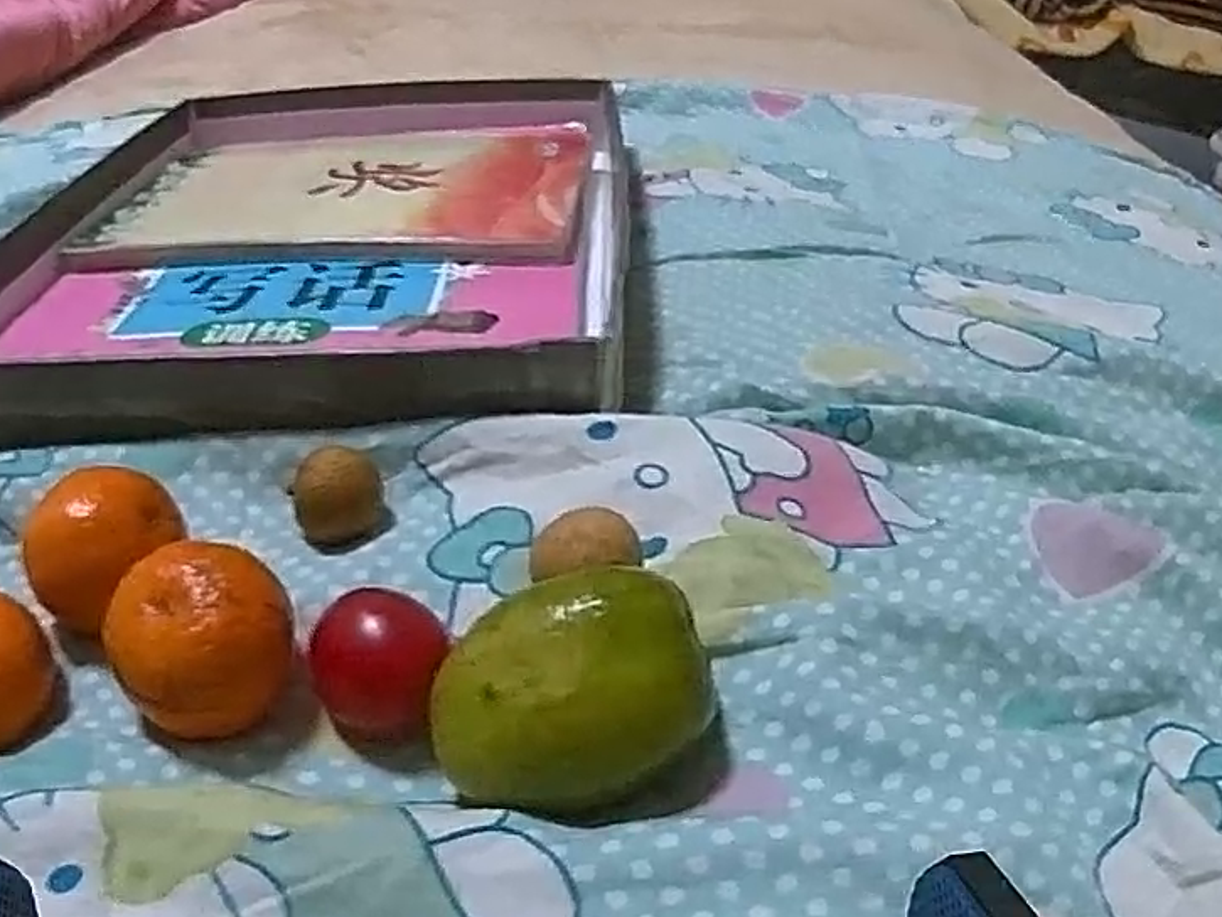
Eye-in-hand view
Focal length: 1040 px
Set the gripper width for the green fruit near (580, 685): how wide is it? I need it in centimeters.
Answer: 5 centimeters.
Compute the norm of the vector from the orange near (196, 631) to the small tan fruit near (580, 540). I need it in centimeters.
Answer: 8 centimeters.
How far back from the lens is the small tan fruit near (580, 540)? I need it in centimeters.
Answer: 21 centimeters.
